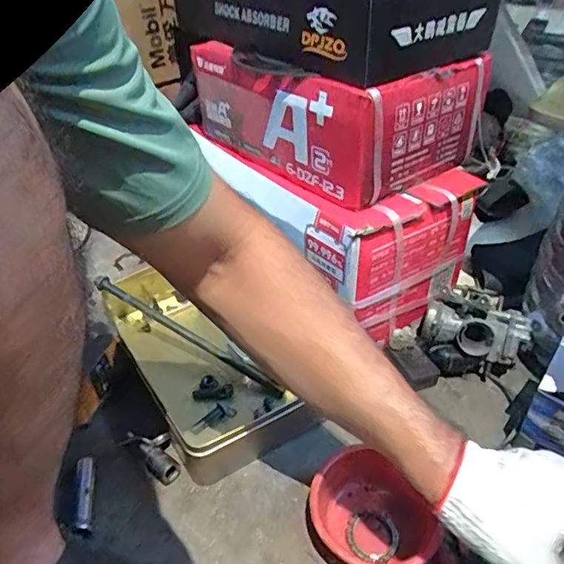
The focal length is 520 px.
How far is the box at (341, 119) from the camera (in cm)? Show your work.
Edge pixels: (200, 115), (477, 129)
Physical span: about 35.6 cm
Apparent span = sqrt((477 - 200)^2 + (129 - 115)^2) = 277 px
Distance = focal length * physical span / apparent span = 520 * 35.6 / 277 = 66.8 cm
